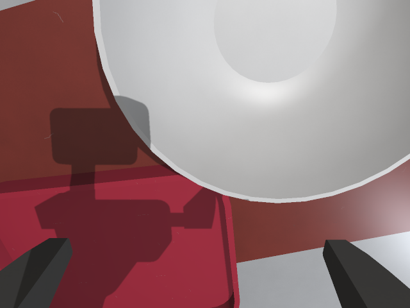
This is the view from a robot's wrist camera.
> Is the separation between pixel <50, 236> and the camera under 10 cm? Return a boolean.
False
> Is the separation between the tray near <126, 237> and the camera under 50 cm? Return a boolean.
True
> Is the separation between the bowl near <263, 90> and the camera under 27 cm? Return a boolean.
True
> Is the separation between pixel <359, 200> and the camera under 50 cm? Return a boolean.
True
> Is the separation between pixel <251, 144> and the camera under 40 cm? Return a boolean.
True
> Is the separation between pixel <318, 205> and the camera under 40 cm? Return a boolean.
True
